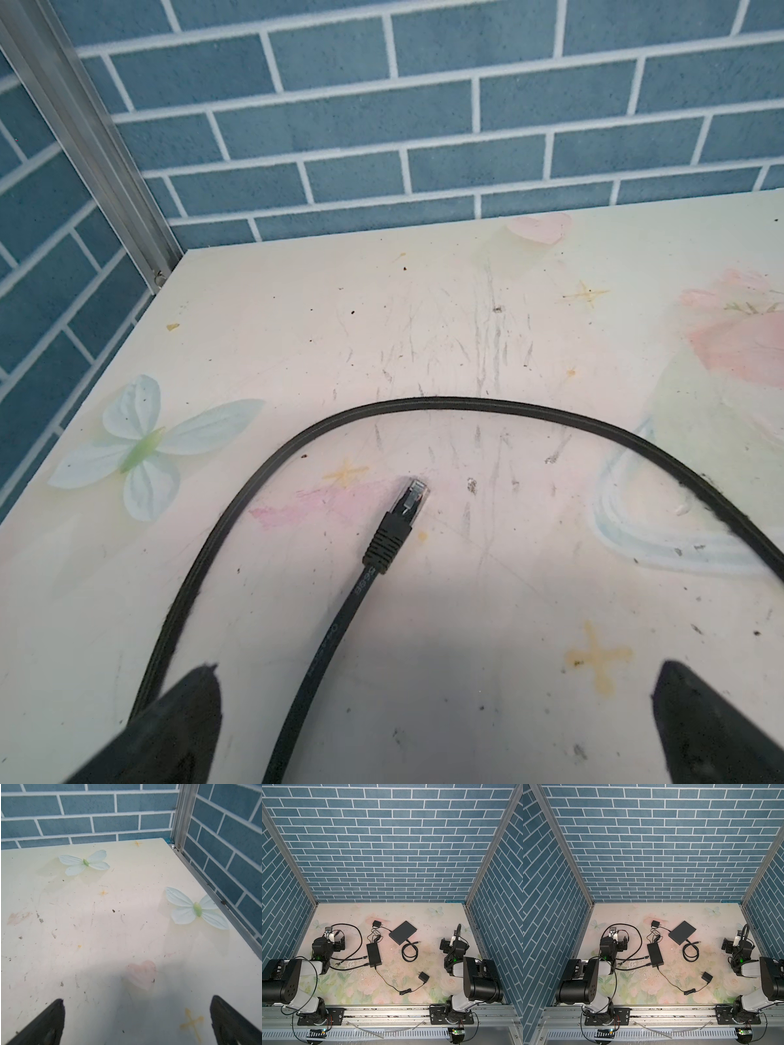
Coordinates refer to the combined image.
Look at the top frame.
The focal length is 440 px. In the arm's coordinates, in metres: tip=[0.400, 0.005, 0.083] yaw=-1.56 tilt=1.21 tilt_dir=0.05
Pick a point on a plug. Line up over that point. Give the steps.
Plug: at (409, 498)
Where the gripper would land: (447, 749)
Offset right in the image ≈ -0.015 m
Offset up in the image ≈ 0.090 m
Image right, in the arm's axes = (cos(yaw), sin(yaw)) = (cos(-1.56), sin(-1.56)) = (0.011, -1.000)
Image up, in the arm's axes = (-sin(yaw), cos(yaw)) = (1.000, 0.011)
Move = offset right * image right + offset up * image up = -0.015 * (0.011, -1.000) + 0.090 * (1.000, 0.011) = (0.090, 0.016) m
New position = tip + move = (0.400, 0.005) + (0.090, 0.016) = (0.490, 0.021) m
Distance to move = sqrt(0.090^2 + 0.016^2) = 0.091 m
Lined up before moving (within 0.02 m)? 0.091 >= 0.02, so no
